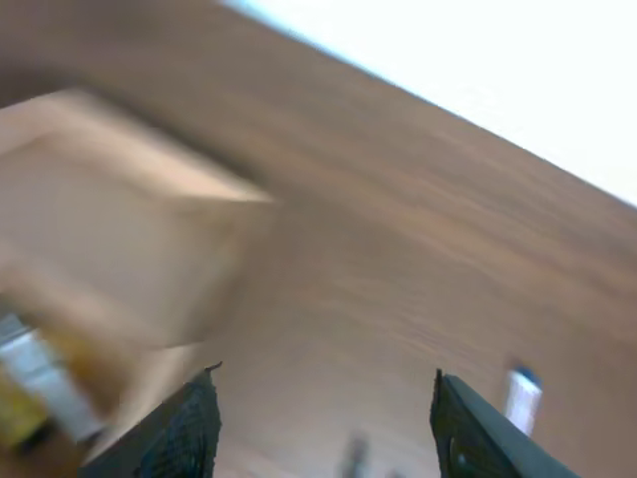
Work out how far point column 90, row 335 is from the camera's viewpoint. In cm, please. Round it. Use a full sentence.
Along the camera's viewing axis, point column 90, row 335 is 36 cm out.

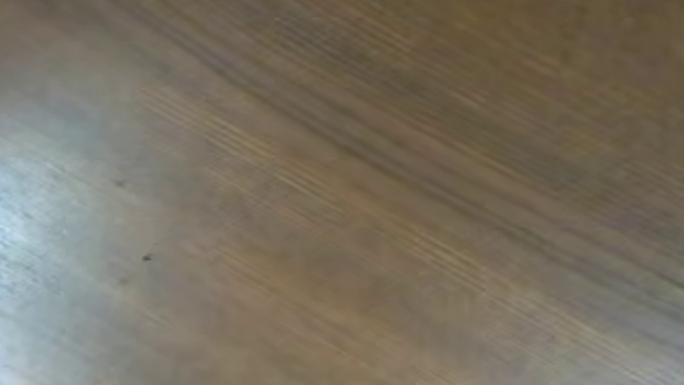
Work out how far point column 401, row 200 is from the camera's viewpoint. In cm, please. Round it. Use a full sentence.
Along the camera's viewing axis, point column 401, row 200 is 26 cm out.

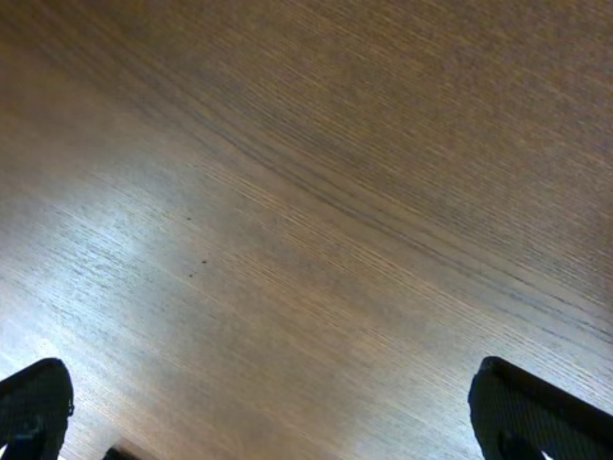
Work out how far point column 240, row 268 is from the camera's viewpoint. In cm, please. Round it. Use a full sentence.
Along the camera's viewing axis, point column 240, row 268 is 29 cm out.

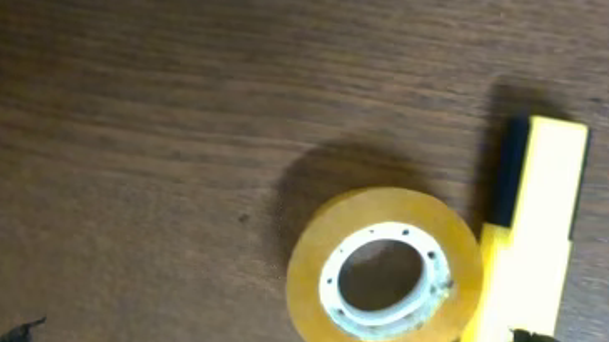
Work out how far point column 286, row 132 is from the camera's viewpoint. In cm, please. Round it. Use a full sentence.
Along the camera's viewing axis, point column 286, row 132 is 18 cm out.

